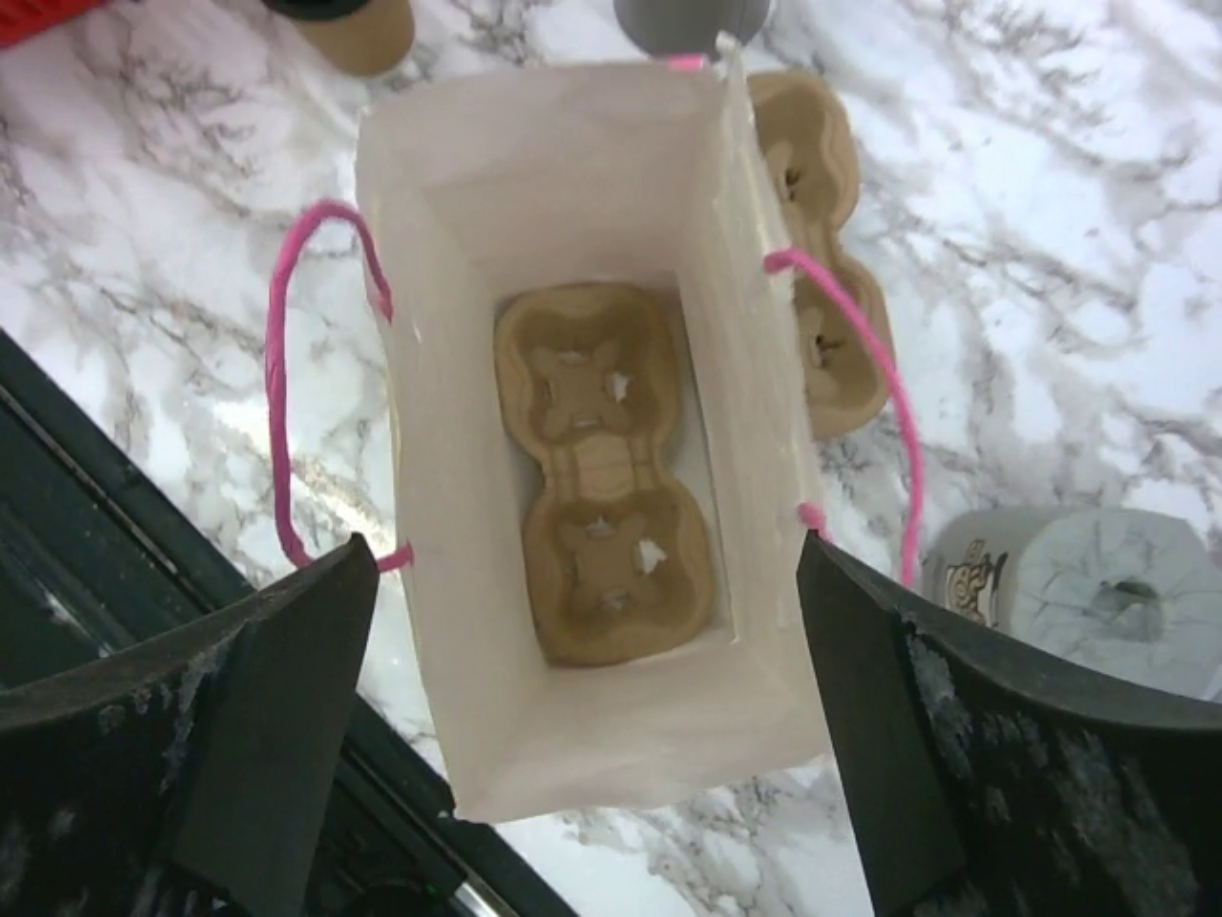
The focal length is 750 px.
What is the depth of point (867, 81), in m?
0.493
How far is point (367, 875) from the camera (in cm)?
46.0
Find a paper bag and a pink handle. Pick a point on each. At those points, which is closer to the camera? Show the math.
Paper bag: at (516, 182), depth ≈ 29.0 cm
Pink handle: at (783, 258), depth ≈ 21.9 cm
Depths: 21.9 < 29.0
Closer to the camera: pink handle
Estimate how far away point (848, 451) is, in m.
0.475
